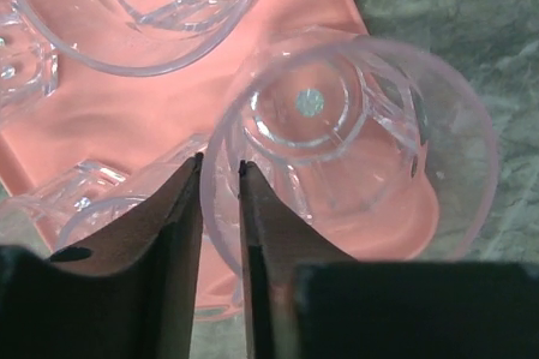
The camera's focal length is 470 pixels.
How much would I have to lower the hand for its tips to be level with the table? 88 millimeters
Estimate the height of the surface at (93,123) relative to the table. 0 millimeters
